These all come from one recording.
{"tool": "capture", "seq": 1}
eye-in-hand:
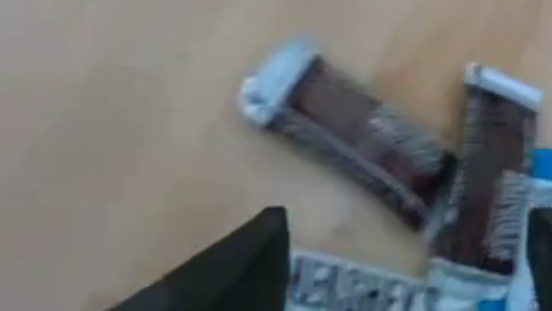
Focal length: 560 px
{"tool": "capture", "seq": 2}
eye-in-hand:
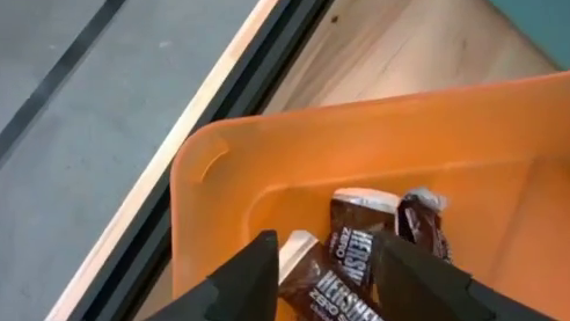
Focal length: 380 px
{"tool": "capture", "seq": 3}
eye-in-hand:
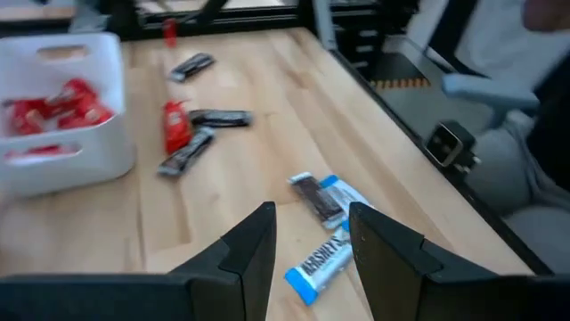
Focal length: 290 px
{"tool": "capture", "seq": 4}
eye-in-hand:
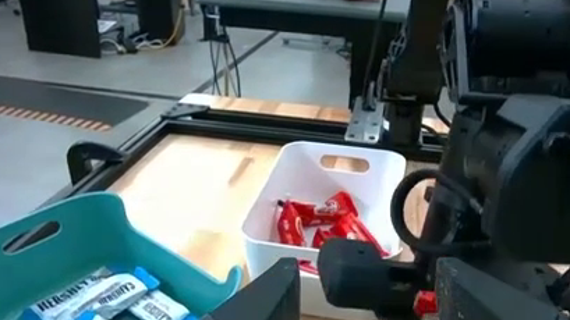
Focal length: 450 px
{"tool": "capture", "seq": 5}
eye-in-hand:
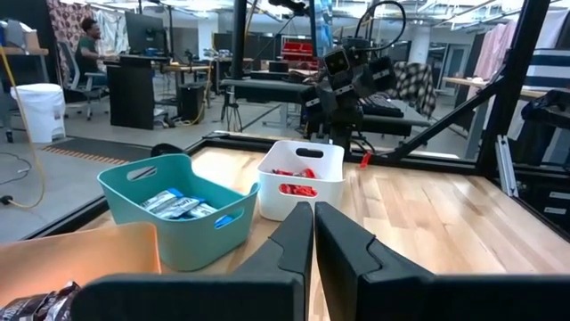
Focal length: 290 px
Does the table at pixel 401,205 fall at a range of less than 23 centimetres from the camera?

No.

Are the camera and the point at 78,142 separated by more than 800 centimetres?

No.

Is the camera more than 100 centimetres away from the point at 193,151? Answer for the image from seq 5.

No.

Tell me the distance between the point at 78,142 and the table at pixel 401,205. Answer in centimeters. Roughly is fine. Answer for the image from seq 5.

395 centimetres.

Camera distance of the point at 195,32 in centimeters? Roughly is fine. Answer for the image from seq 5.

458 centimetres.

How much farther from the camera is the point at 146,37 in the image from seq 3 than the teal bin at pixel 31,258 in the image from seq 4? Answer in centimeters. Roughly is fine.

14 centimetres.

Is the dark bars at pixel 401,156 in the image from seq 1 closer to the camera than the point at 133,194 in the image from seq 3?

Yes.

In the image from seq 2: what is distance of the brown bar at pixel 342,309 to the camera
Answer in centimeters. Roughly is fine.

15 centimetres.

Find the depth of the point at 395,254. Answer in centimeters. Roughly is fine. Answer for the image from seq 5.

7 centimetres.

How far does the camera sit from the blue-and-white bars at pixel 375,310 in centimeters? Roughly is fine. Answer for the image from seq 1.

17 centimetres.

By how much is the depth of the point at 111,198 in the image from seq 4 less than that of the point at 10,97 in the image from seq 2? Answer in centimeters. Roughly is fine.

96 centimetres.

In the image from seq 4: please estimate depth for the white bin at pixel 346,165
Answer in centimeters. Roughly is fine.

54 centimetres.

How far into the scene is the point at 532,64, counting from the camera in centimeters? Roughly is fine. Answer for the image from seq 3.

172 centimetres.

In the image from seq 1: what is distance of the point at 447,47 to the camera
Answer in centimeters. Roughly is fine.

19 centimetres.

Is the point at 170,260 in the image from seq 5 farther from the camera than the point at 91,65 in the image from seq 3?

No.

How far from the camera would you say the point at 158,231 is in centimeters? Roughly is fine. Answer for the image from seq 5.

31 centimetres.

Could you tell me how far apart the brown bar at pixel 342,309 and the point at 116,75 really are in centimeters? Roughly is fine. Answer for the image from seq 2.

139 centimetres.

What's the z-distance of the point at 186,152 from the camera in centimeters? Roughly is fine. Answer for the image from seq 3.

34 centimetres.

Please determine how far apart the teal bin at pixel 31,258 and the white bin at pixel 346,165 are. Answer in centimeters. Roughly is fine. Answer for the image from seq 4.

33 centimetres.

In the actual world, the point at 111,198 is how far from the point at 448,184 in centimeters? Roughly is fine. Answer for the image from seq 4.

30 centimetres.

